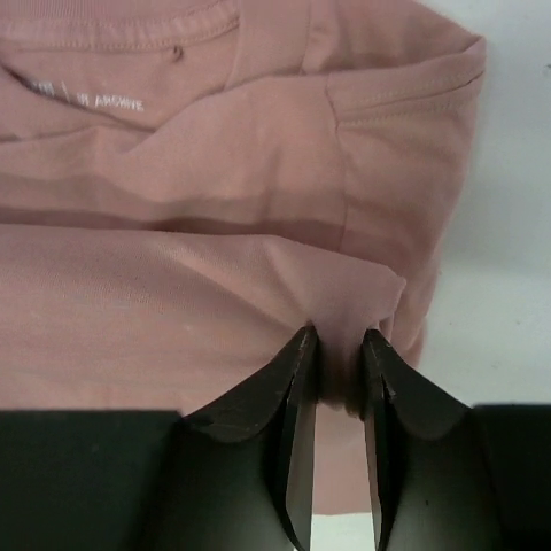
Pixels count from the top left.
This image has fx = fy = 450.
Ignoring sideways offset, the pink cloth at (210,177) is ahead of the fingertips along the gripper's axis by 57 millimetres.
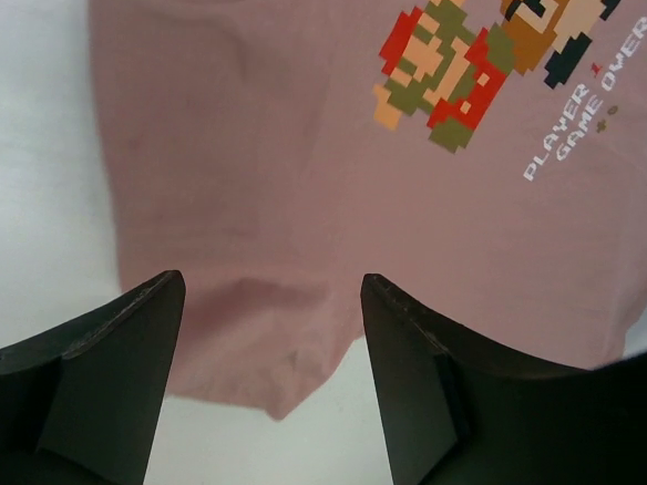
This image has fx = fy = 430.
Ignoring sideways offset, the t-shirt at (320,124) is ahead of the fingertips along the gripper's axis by 131 millimetres.
